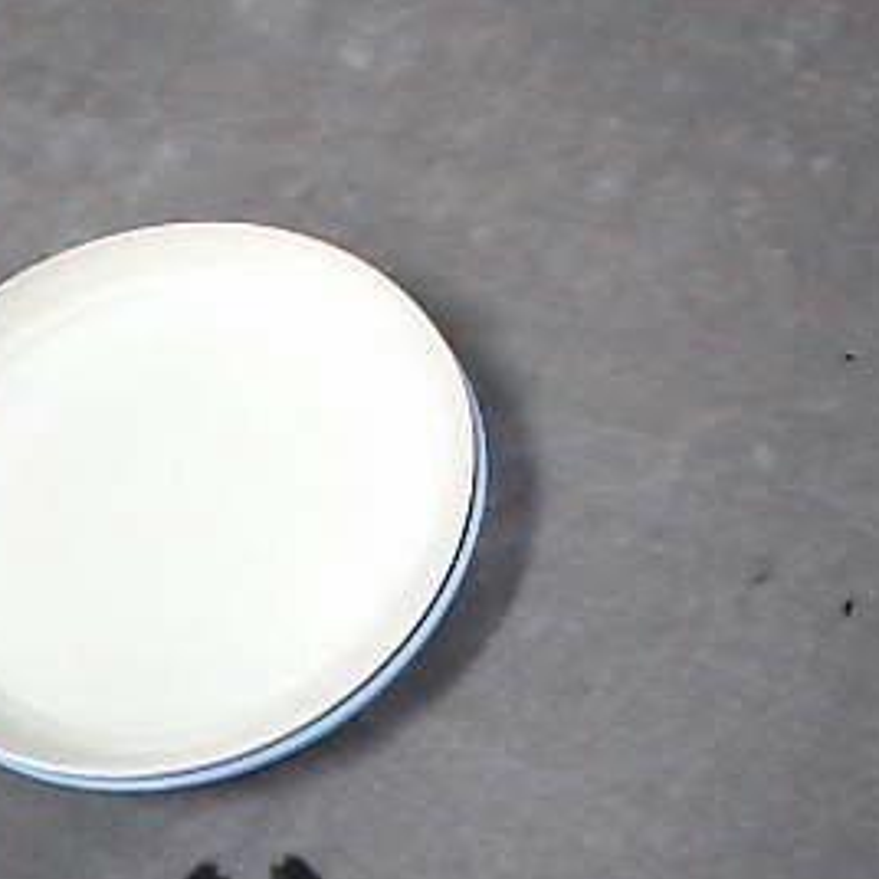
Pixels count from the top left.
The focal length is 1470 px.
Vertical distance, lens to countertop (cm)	39.0
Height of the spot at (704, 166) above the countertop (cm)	0.0
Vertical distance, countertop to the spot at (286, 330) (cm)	1.6
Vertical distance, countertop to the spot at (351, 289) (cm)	2.9
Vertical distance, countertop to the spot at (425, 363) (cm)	2.7
